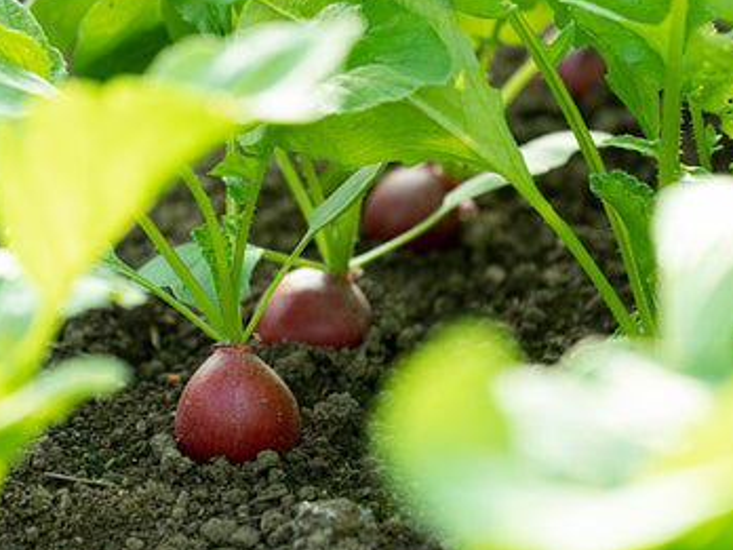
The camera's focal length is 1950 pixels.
A gripper closing on the red radish at x=234, y=409 needs an opening of about 2.9 centimetres.
The 3D distance between the green stem at x=595, y=167 and the red radish at x=234, y=409 comes to 11.0 centimetres.
The distance between the lens and the green stem at x=595, y=167 is 49.3 centimetres.
The red radish at x=234, y=409 sits 47.1 centimetres from the camera.
